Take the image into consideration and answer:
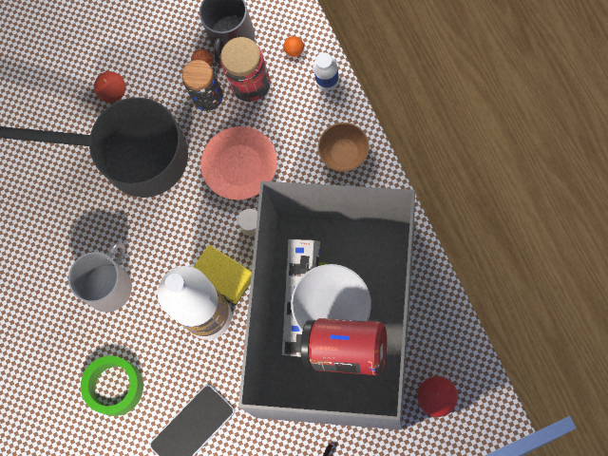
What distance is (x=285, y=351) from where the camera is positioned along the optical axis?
1.978 meters

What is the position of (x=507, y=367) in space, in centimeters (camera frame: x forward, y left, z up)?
(282.9, -50.9, -34.7)

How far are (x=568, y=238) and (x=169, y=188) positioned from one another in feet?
3.914

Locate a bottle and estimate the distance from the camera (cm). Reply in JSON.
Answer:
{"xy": [326, 71], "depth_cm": 210.2}

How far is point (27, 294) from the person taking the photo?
6.997 feet

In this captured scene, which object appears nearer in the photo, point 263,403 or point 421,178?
point 263,403

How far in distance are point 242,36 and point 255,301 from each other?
54.5 centimetres

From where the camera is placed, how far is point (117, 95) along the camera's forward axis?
2174 mm

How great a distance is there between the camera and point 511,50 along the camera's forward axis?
119.37 inches

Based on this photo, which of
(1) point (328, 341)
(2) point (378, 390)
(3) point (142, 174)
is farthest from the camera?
(3) point (142, 174)

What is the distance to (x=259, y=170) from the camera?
2146mm

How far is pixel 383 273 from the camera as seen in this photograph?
6.815 feet

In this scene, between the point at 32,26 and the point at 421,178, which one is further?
the point at 421,178

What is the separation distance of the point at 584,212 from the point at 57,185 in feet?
4.589

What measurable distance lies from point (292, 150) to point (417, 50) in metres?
1.016

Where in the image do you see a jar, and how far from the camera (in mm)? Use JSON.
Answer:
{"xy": [202, 85], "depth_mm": 2071}

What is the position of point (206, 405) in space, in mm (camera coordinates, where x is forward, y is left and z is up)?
(2042, 175, -319)

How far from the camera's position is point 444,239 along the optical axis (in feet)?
9.589

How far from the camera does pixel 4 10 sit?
7.489ft
